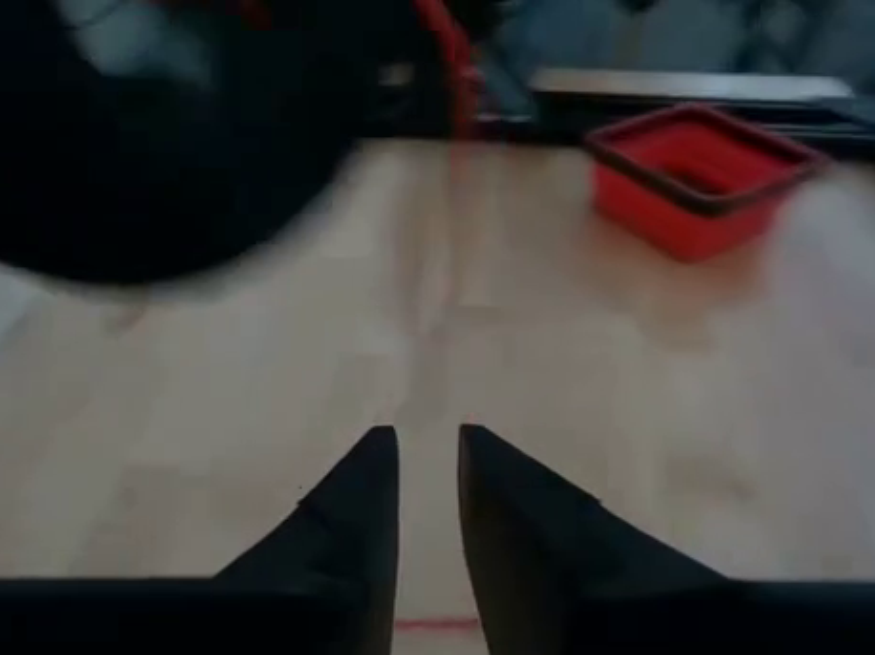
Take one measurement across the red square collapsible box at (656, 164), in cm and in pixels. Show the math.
Real size ≈ 13.3 cm
Opposite edges: (590, 134), (773, 217)
Size in pixels = √((773 − 590)² + (217 − 134)²) = 201 px
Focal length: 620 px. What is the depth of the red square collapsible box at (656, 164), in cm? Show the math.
Depth = focal length × real size / size in pixels = 620 × 13.3 / 201 = 41.0 cm
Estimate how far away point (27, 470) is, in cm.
31.1
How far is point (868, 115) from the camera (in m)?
0.515
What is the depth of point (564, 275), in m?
0.411
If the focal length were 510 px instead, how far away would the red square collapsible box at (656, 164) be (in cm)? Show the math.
Depth = focal length × real size / size in pixels = 510 × 13.3 / 201 = 33.7 cm
